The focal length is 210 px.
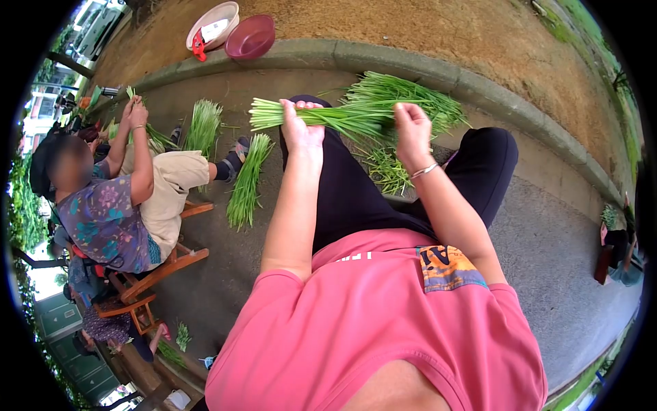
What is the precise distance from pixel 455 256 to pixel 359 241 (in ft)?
0.552

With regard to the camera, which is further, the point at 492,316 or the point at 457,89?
the point at 457,89

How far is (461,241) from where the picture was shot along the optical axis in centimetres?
27.6

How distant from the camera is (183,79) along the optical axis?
896 mm

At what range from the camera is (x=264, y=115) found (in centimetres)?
35.1

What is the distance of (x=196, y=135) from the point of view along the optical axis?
0.918 meters

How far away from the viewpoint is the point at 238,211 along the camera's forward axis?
925 mm

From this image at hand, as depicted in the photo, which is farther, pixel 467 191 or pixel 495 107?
pixel 495 107

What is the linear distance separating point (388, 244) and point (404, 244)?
26mm

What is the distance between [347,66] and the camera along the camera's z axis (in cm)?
72.5

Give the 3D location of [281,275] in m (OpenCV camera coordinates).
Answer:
(-0.068, 0.094, 0.276)

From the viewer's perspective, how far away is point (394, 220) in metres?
0.388

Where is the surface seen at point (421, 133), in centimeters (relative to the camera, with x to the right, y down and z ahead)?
(14.6, -12.0, 29.9)

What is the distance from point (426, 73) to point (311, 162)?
65.1 centimetres

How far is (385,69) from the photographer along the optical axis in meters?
0.680

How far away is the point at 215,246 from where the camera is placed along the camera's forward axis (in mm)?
1030

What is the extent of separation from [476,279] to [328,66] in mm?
907

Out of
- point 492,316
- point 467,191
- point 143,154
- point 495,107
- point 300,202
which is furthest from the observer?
point 495,107

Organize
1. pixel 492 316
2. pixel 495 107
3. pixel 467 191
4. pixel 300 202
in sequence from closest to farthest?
pixel 492 316, pixel 300 202, pixel 467 191, pixel 495 107

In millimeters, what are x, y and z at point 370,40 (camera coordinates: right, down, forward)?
(176, -736, 694)

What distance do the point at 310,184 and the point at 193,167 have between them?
534mm

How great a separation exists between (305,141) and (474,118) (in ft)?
2.786

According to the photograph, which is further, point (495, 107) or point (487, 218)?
point (495, 107)
